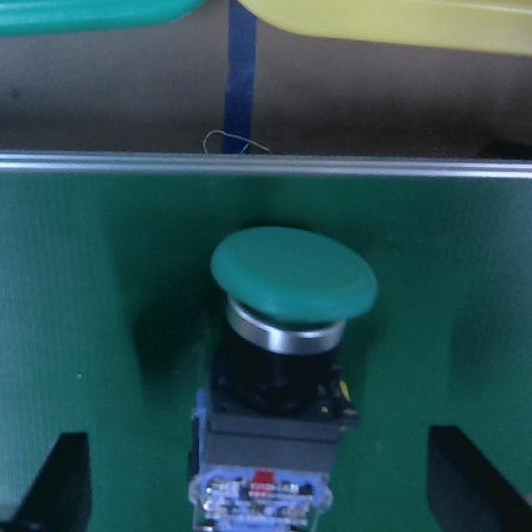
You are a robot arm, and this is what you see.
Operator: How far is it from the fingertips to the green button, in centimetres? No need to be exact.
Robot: 5 cm
